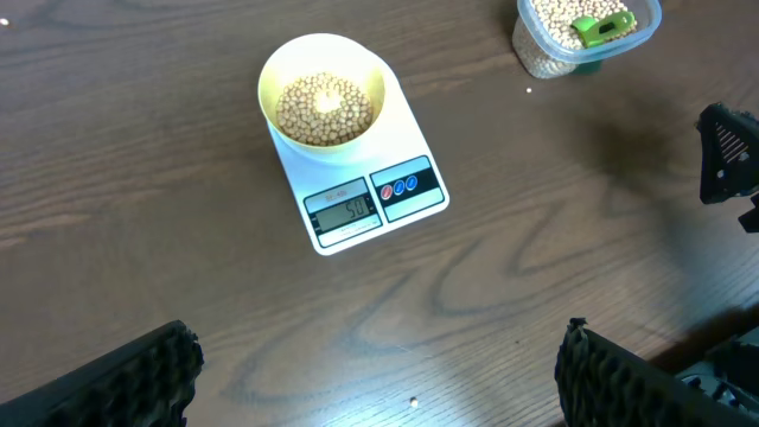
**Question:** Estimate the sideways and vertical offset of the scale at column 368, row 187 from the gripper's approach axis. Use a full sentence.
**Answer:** Aligning the claw with the scale at column 368, row 187 in the gripper's frame takes 1.5 cm left and 8.1 cm down.

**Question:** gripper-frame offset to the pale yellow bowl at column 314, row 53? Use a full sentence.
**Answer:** The hand-frame displacement from the fingertips to the pale yellow bowl at column 314, row 53 is 6.7 cm left, 4.7 cm up and 34.1 cm forward.

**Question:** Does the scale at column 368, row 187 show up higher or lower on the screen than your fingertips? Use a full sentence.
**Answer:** In the photo, the scale at column 368, row 187 appears higher than the fingertips.

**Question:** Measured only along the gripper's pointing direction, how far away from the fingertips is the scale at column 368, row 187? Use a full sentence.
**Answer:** The approach depth from the fingertips to the scale at column 368, row 187 is about 30.2 cm.

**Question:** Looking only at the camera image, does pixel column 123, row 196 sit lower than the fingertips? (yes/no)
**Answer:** No.

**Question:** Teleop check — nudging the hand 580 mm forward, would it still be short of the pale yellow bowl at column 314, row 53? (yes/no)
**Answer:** No

